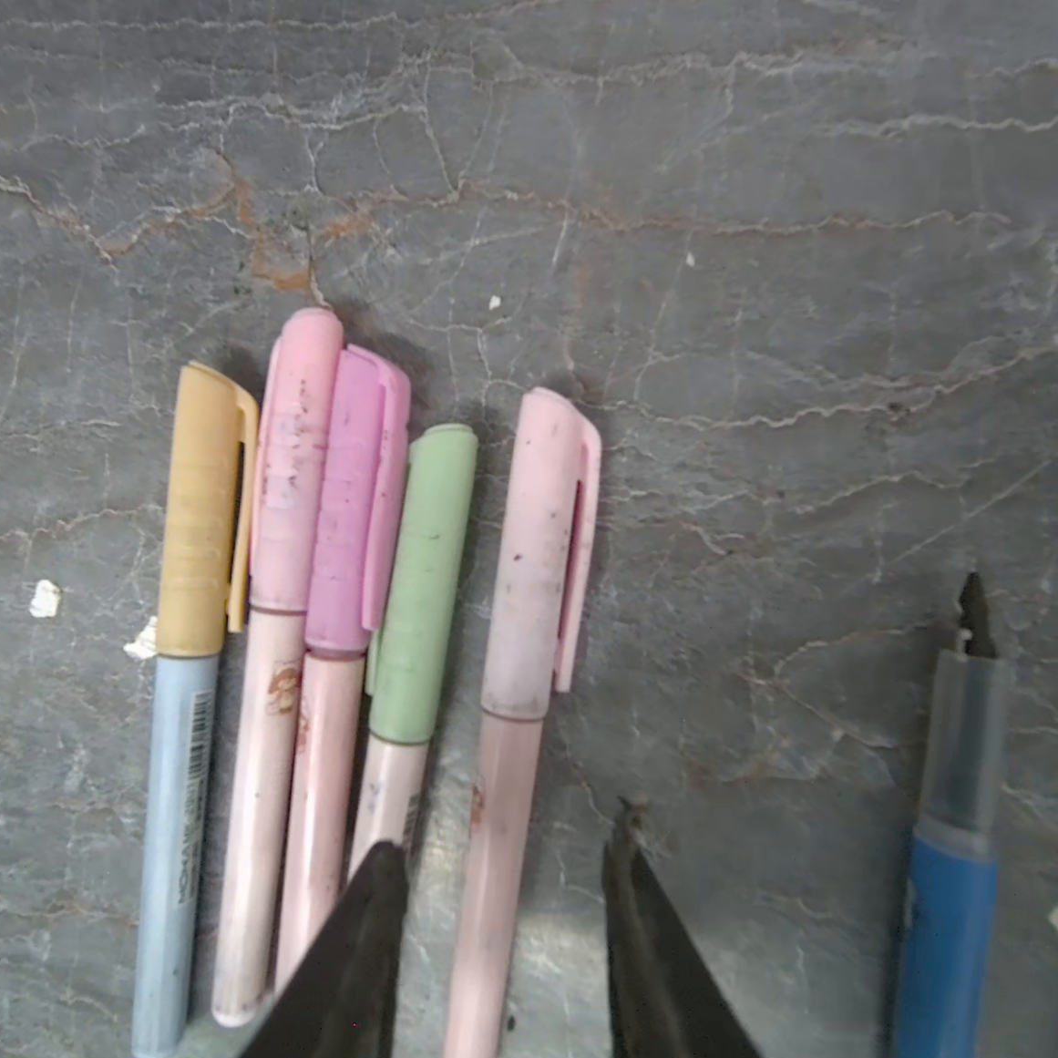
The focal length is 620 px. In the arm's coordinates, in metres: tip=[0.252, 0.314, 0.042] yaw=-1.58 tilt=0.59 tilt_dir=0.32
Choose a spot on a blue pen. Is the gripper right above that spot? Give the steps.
Blue pen: at (951, 886)
Where the gripper would land: (517, 830)
Gap right in the image ≈ 0.072 m
Gap up in the image ≈ -0.002 m
Image right, in the arm's axes = (cos(yaw), sin(yaw)) = (cos(-1.58), sin(-1.58)) = (-0.009, -1.000)
Image up, in the arm's axes = (-sin(yaw), cos(yaw)) = (1.000, -0.009)
Move = gap right * image right + gap up * image up = 0.072 * (-0.009, -1.000) + (-0.002) * (1.000, -0.009) = (-0.003, -0.072) m
Target = tip + move = (0.252, 0.314) + (-0.003, -0.072) = (0.249, 0.242) m
Length of the move = sqrt((-0.003)^2 + (-0.072)^2) = 0.072 m
Lined up (within 0.02 m)? 0.072 >= 0.02, so no
